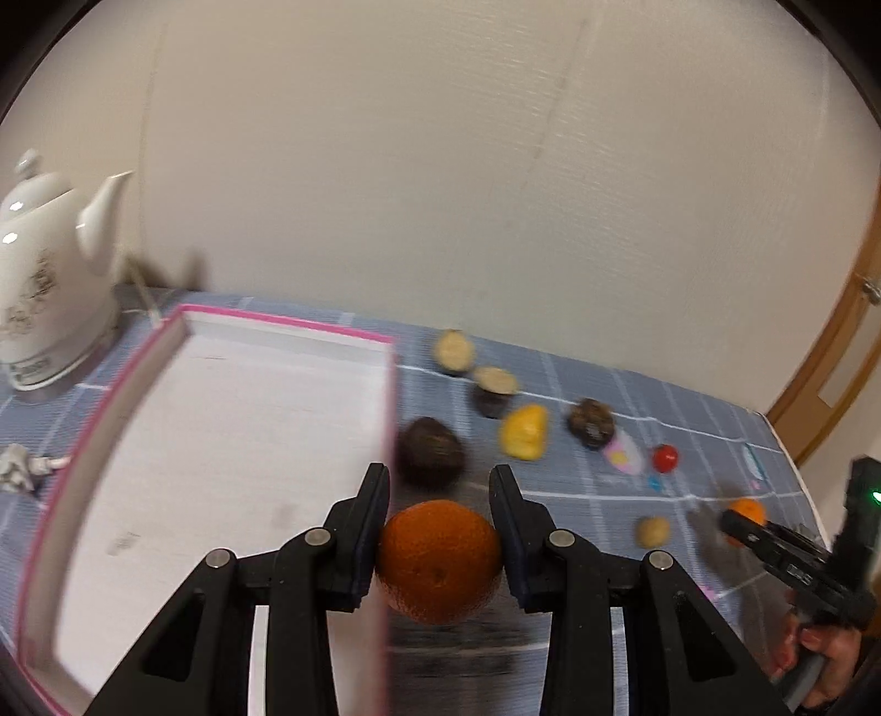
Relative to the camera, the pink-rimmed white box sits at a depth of 0.168 m.
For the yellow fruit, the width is 0.035 m.
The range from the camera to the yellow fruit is 0.234 m.
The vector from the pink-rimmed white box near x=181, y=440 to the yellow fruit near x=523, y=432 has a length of 0.232 m.
